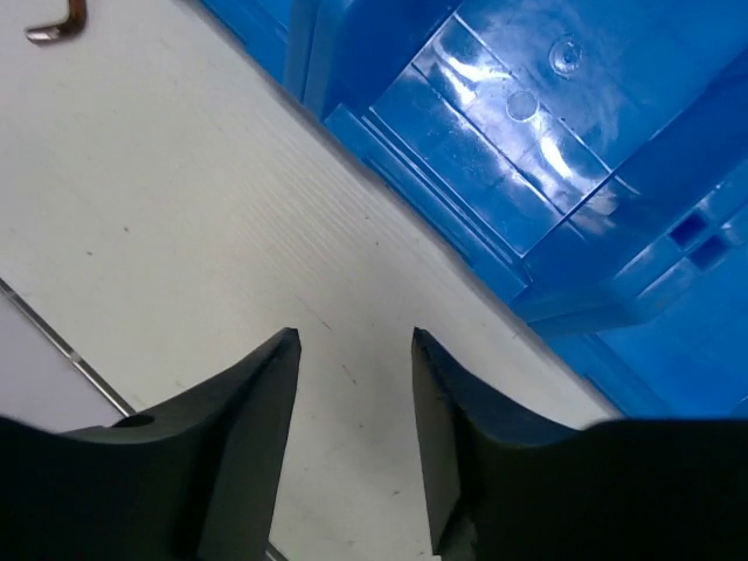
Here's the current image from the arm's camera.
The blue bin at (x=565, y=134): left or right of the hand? Right.
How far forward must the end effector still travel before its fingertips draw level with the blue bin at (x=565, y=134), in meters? ~0.143 m.
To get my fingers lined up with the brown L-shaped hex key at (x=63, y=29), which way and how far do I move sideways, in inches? Left by 7.4 in.
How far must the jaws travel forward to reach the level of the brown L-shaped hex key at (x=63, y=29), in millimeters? ~219 mm.
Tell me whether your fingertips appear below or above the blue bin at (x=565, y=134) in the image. Below.
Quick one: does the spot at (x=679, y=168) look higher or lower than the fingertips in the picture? Higher.
